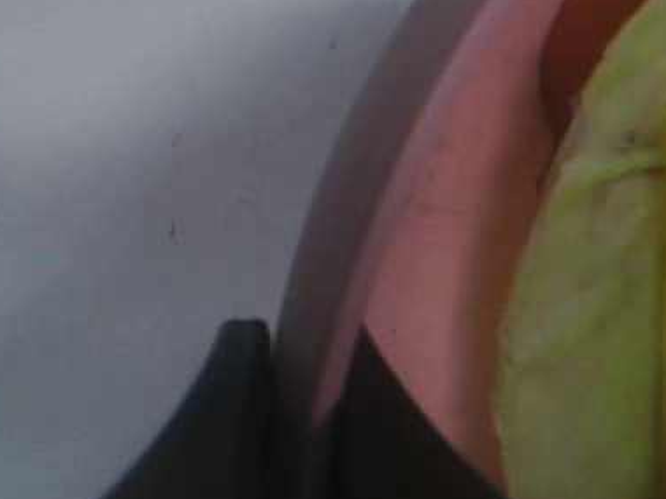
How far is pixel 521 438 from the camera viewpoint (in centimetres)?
13.6

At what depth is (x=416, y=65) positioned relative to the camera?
94mm

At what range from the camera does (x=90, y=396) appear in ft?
0.912

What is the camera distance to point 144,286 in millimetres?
279

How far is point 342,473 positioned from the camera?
0.280ft

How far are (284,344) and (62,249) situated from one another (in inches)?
6.89

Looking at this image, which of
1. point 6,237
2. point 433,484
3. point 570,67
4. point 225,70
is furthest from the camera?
point 225,70

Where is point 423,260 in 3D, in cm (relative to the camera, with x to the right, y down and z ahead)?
(1.3, 0.1, 13.0)

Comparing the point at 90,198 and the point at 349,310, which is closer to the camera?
the point at 349,310

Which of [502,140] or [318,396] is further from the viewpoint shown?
[502,140]

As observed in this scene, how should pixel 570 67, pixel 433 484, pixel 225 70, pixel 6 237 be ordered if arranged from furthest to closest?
1. pixel 225 70
2. pixel 6 237
3. pixel 570 67
4. pixel 433 484

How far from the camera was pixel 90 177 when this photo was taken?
0.259 meters

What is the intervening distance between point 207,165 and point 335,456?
20.0 cm

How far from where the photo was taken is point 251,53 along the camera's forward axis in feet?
0.914

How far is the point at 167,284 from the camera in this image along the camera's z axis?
283 millimetres

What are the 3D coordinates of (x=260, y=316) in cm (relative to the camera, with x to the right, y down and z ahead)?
(-2.5, 2.3, 30.8)

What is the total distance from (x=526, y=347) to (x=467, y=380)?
1.1cm

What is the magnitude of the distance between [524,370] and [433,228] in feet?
0.081

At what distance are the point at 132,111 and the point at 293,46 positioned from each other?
61 millimetres

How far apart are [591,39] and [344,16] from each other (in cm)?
18.6

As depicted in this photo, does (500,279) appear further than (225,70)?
No

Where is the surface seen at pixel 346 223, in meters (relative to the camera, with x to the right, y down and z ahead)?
(0.001, -0.003, 0.095)

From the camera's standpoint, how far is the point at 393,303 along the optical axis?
0.130 metres
